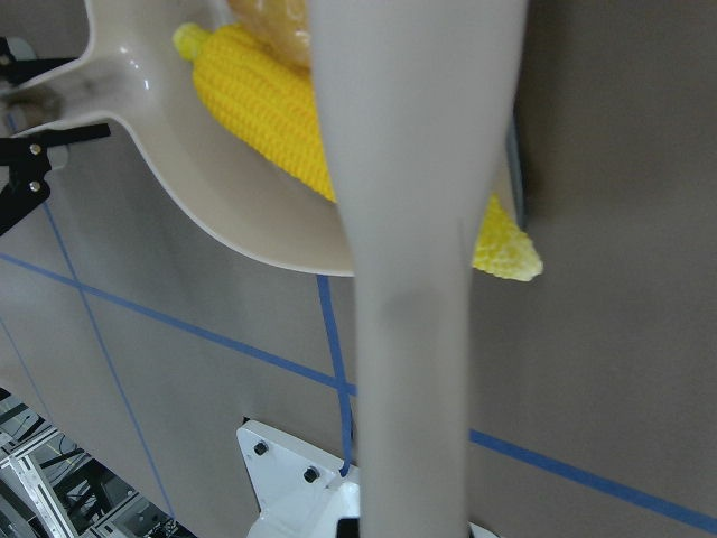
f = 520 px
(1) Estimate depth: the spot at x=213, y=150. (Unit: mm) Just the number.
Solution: 283
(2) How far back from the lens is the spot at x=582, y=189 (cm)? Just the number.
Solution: 21.4
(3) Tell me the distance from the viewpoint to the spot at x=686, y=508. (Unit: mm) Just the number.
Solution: 248
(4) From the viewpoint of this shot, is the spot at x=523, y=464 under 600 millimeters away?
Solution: yep
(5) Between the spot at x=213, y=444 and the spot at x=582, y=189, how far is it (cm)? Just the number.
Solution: 48.9
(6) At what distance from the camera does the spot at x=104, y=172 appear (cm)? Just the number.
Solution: 45.3
